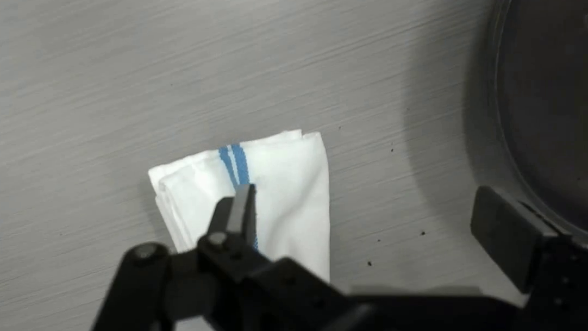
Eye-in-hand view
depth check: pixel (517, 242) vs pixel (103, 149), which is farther pixel (103, 149)
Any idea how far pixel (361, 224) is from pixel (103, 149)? about 23.7 cm
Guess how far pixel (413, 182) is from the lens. about 35.6 cm
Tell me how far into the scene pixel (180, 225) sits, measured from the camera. about 33.9 cm
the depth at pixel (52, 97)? about 32.5 cm
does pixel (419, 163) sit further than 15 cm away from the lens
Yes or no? yes
